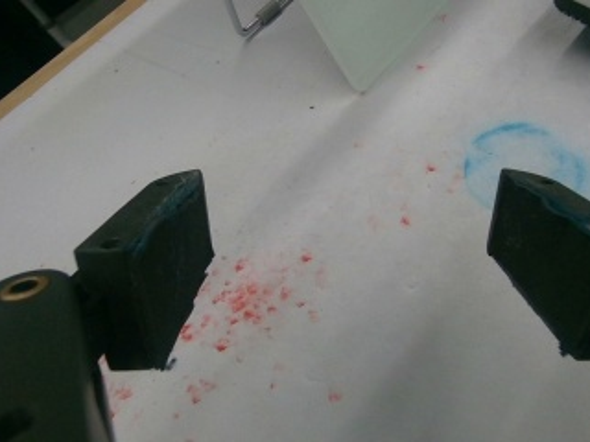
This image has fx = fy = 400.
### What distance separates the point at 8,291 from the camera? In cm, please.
Close to 7.5 cm.

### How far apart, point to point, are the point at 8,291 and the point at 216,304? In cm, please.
It comes to 11.3 cm.

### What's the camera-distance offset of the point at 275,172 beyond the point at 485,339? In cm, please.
Roughly 8.2 cm.

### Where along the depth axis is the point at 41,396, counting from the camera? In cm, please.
Close to 5.3 cm.

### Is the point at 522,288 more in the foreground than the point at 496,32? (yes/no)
Yes

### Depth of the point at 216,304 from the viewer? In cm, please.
18.4 cm, roughly.

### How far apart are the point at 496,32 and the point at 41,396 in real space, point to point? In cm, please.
It's about 24.5 cm.

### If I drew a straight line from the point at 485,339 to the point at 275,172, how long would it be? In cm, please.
~13.0 cm

